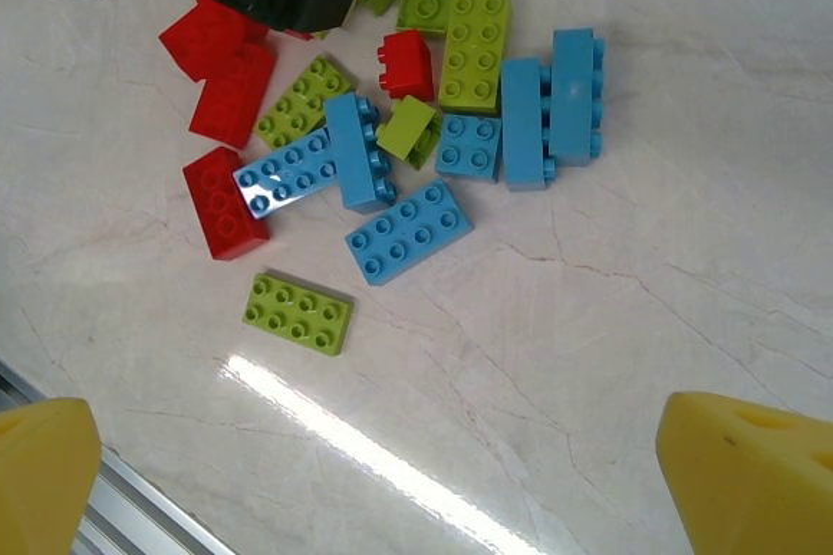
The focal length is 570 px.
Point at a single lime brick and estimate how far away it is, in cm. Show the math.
Pixel: (298, 312)
Edges: (289, 339), (308, 282)
Size in the image = √((308 - 289)² + (339 - 282)²) = 60 px
Physical size ≈ 3.5 cm
Distance = focal length × physical size / size in the image = 570 × 3.5 / 60 = 33.2 cm
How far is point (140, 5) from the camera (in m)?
0.42
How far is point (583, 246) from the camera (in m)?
0.29
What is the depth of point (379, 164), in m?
0.31
